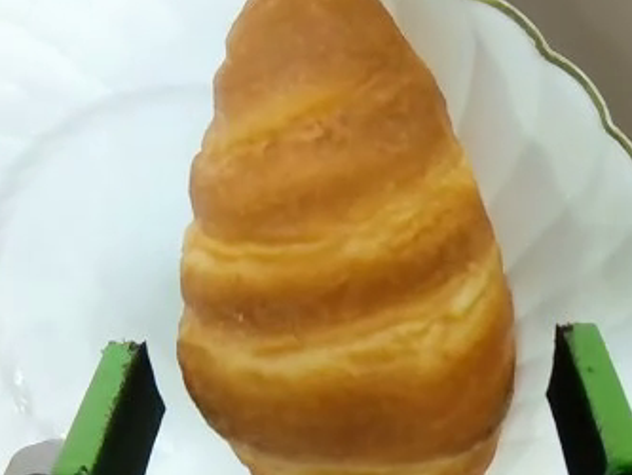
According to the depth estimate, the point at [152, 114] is 5.8 in from the camera.
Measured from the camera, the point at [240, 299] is 4.7 in away.
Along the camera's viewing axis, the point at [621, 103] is 5.4 in out.
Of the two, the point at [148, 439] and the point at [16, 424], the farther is the point at [16, 424].
